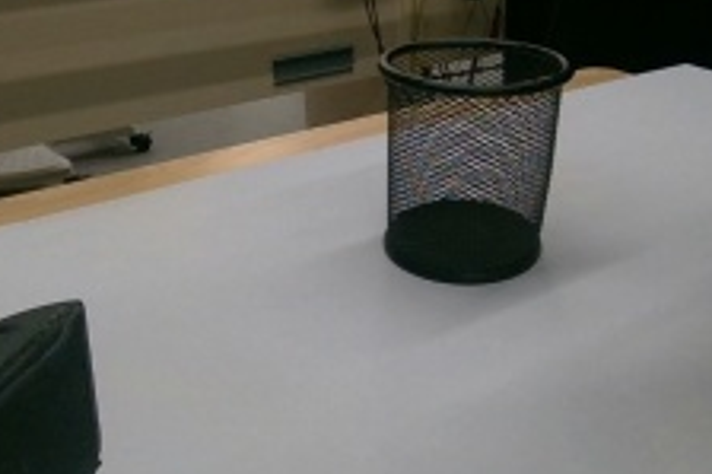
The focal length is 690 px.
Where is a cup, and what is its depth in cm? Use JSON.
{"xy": [468, 160], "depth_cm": 30.7}
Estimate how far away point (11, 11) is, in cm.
125.5
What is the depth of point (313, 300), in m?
0.330
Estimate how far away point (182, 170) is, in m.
0.530
